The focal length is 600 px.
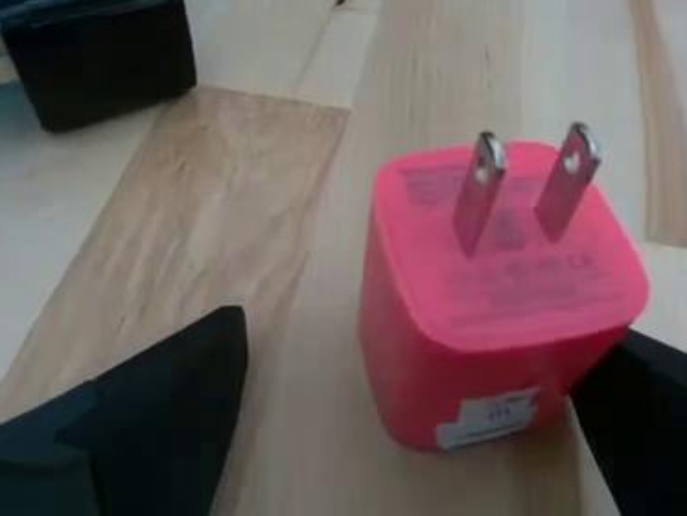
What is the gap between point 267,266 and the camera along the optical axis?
0.378ft

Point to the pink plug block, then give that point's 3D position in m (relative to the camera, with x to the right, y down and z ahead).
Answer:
(500,295), at (0.019, 0.005, 0.073)

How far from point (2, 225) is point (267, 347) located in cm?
6.0

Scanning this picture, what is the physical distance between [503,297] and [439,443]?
0.032 m

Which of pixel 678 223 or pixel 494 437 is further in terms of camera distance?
pixel 678 223

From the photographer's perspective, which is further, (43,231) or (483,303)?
(43,231)

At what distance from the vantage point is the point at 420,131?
0.451 ft

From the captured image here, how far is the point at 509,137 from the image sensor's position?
0.452 feet

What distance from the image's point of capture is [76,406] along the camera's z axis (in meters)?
0.069

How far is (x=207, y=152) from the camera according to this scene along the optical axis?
132 millimetres

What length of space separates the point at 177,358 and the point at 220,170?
5.6 cm

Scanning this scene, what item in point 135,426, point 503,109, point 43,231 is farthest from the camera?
point 503,109

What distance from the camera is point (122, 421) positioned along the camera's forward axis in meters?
0.066

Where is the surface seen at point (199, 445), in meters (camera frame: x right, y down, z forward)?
(-0.020, 0.026, 0.085)

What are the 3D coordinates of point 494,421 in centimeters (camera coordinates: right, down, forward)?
(2.3, 2.4, 8.9)

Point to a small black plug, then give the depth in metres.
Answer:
(91,32), 0.124 metres

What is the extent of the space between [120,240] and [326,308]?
43mm

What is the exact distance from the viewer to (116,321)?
0.107 m

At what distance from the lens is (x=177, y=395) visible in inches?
2.99
